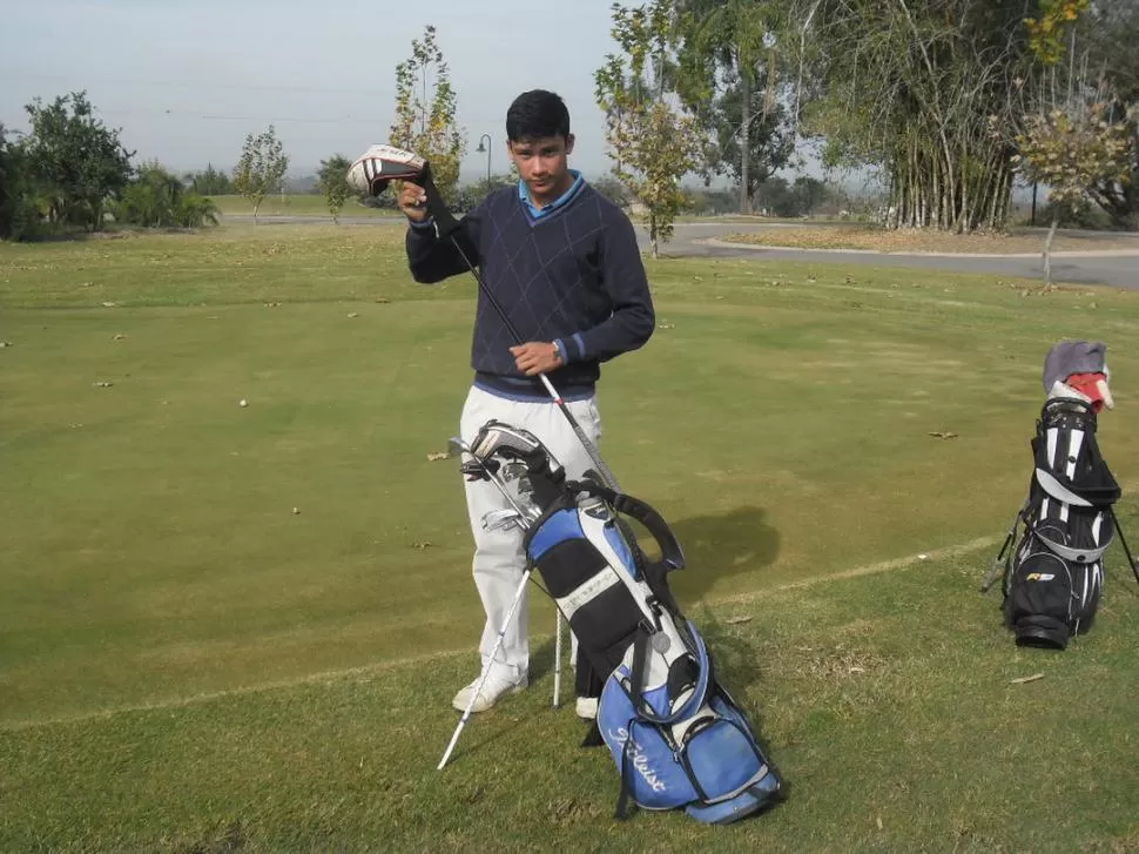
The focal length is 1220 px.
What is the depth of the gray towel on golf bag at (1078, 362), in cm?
506.2
